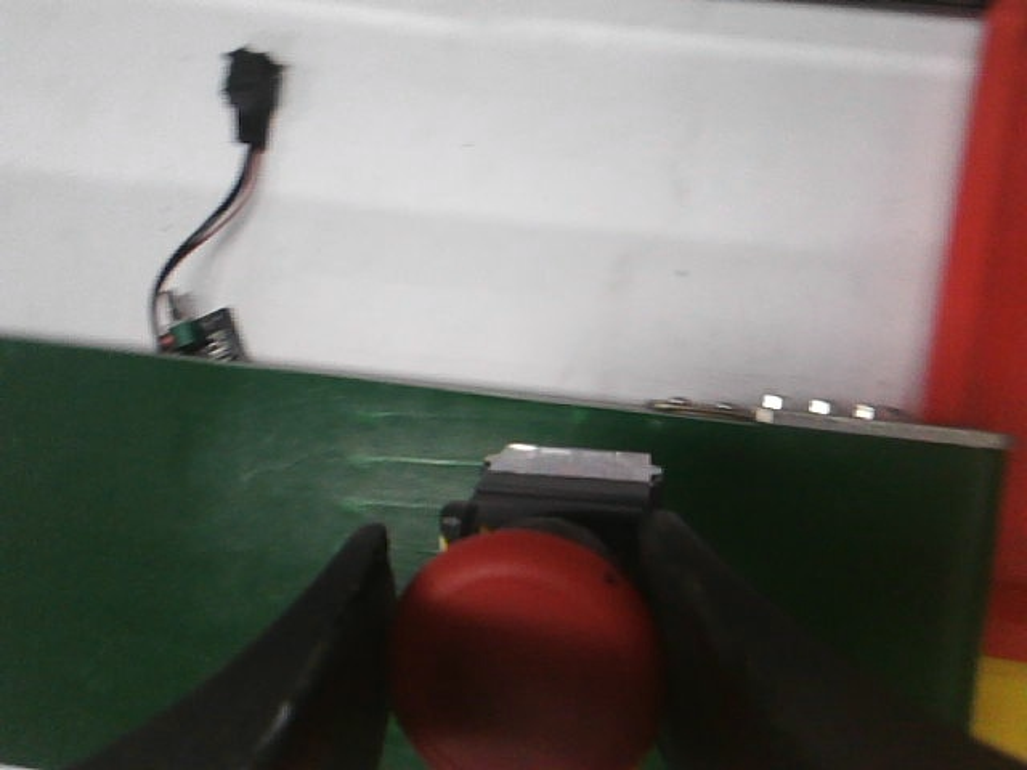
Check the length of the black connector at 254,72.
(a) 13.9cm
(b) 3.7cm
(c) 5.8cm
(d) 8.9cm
(b)
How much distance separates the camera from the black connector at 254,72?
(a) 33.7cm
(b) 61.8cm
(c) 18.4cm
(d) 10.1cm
(a)
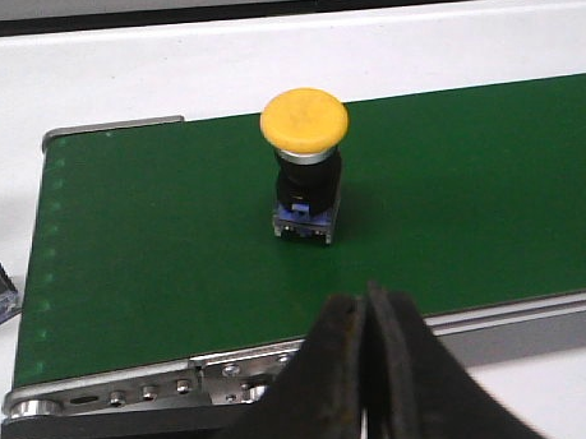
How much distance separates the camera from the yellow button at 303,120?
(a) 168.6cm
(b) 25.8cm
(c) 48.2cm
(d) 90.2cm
(b)
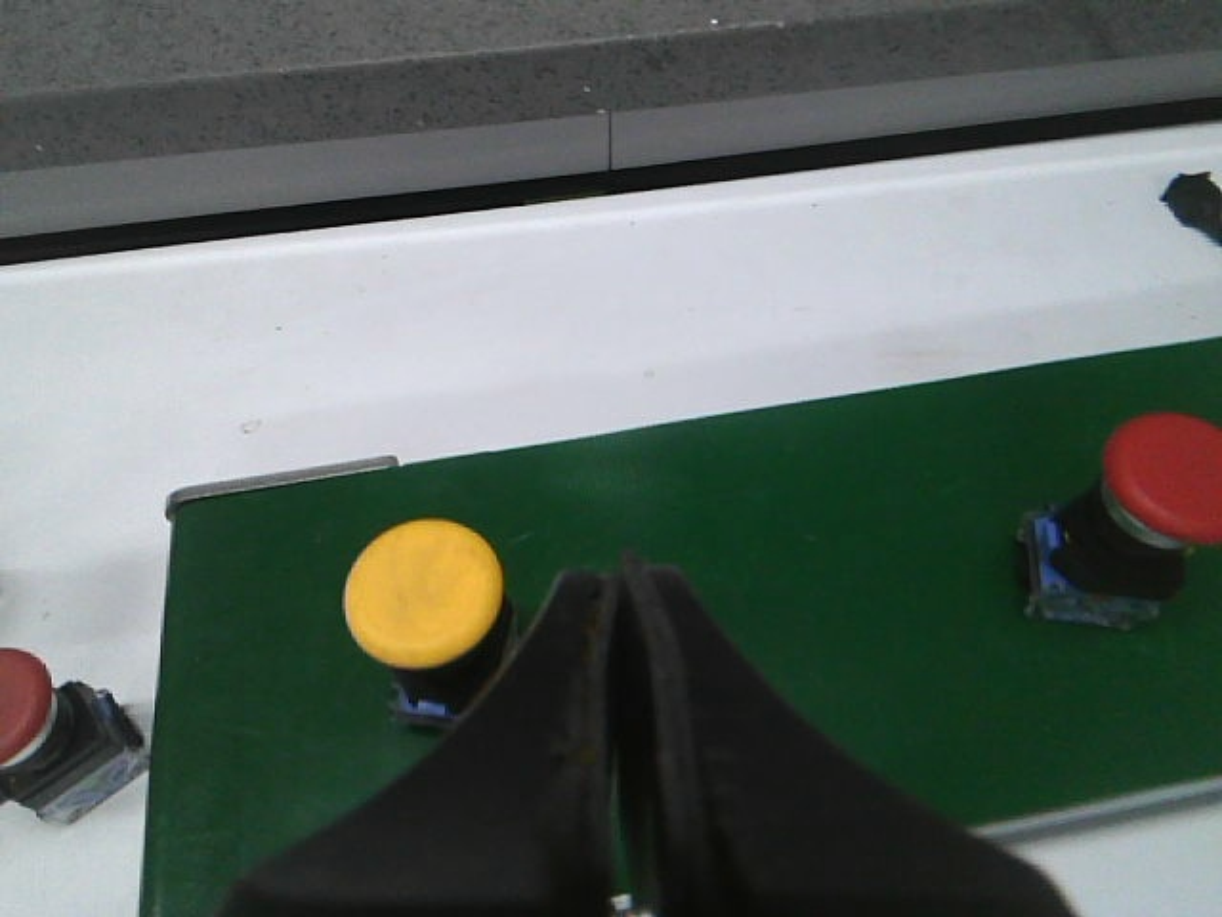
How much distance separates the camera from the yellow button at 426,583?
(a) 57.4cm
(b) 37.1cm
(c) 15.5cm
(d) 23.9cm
(d)
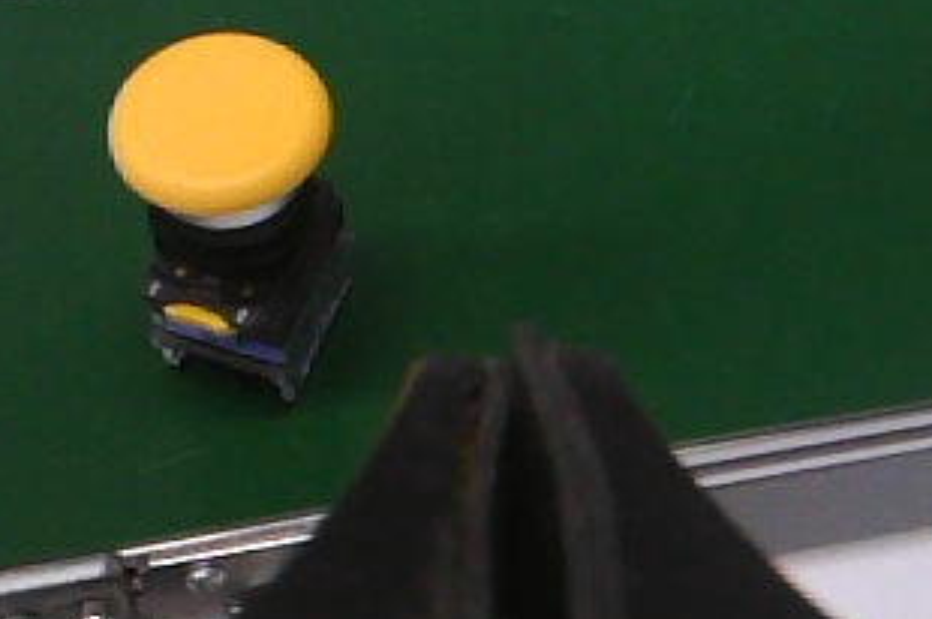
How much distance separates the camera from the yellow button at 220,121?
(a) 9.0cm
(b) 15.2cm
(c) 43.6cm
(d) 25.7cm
(d)
